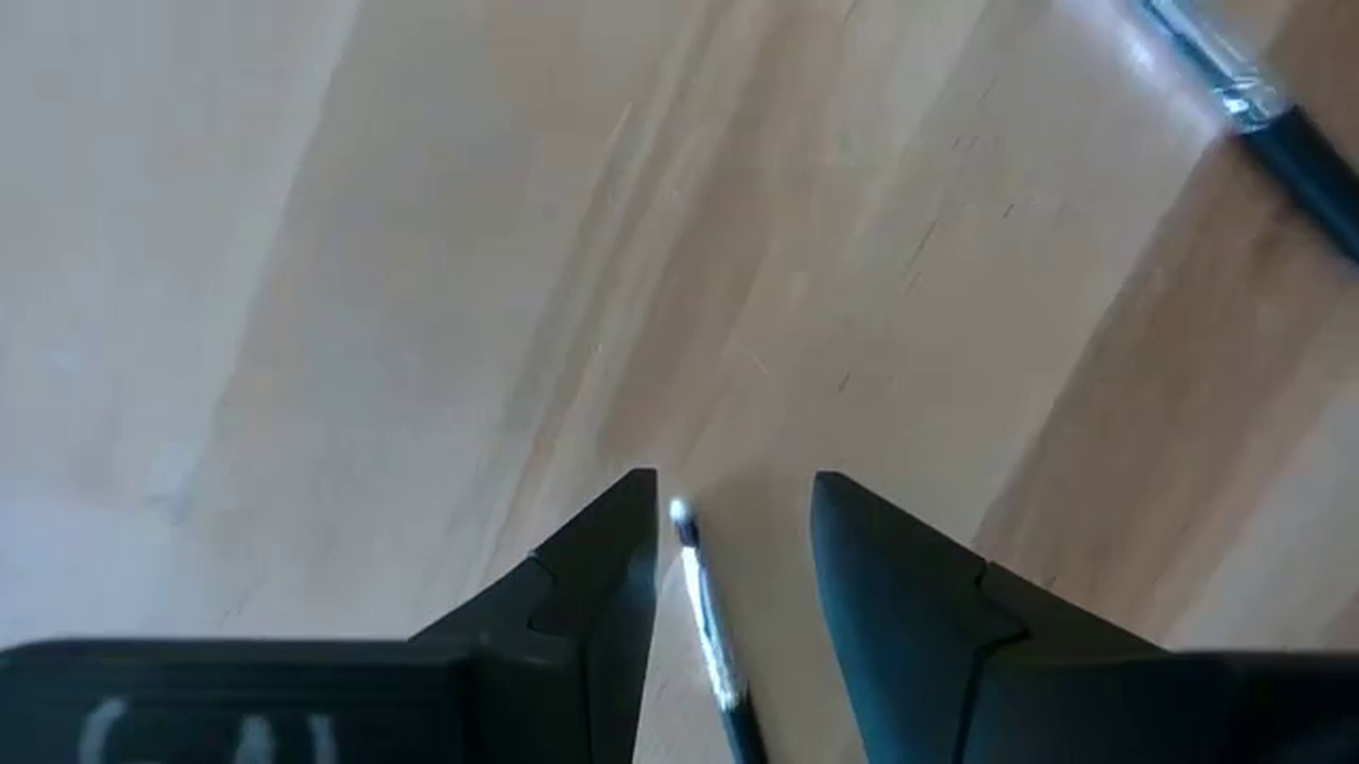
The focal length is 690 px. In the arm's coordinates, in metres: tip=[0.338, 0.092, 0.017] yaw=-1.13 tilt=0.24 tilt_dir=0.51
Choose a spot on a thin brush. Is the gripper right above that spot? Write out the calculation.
Thin brush: at (725, 675)
Spot straight below the gripper: (744, 493)
Error right in the image ≈ -0.003 m
Error up in the image ≈ -0.035 m
Image right, in the arm's axes = (cos(yaw), sin(yaw)) = (cos(-1.13), sin(-1.13)) = (0.427, -0.904)
Image up, in the arm's axes = (-sin(yaw), cos(yaw)) = (0.904, 0.427)
Move = error right × image right + error up × image up = -0.003 × (0.427, -0.904) + (-0.035) × (0.904, 0.427) = (-0.033, -0.012) m
Target = tip + move = (0.338, 0.092) + (-0.033, -0.012) = (0.305, 0.080) m
Distance to move = √((-0.033)² + (-0.012)²) = 0.035 m
Lined up (within 0.02 m)? 0.035 ≥ 0.02, so no
